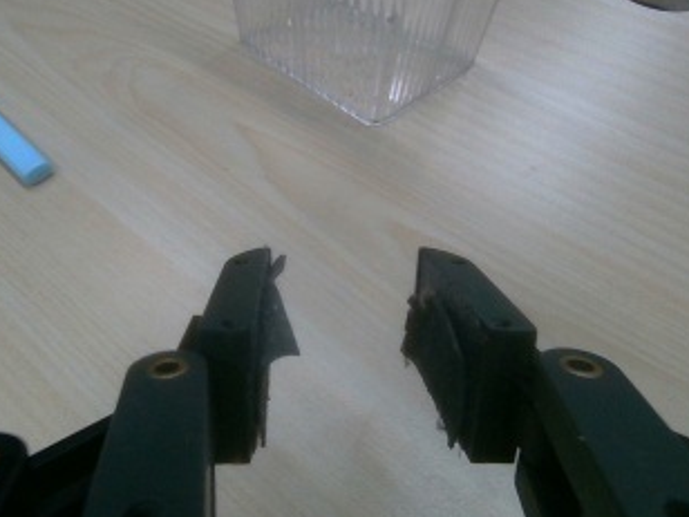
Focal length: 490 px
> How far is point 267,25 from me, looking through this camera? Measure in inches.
8.9 inches.
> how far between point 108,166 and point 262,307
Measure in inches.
5.8 inches.
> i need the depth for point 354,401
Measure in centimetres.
14.8 centimetres.
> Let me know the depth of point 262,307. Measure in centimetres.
8.4 centimetres.
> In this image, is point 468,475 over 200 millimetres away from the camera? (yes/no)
No.
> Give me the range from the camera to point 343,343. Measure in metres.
0.158 metres.
